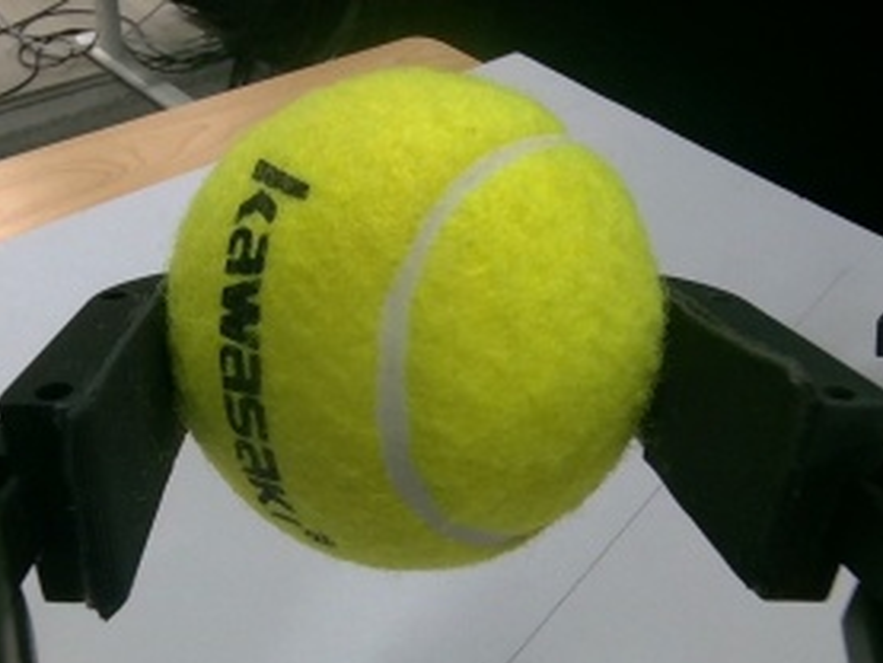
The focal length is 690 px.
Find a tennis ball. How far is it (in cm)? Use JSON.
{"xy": [415, 294], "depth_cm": 6.4}
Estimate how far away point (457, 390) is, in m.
0.065
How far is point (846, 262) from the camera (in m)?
0.429
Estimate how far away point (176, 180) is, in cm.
39.6
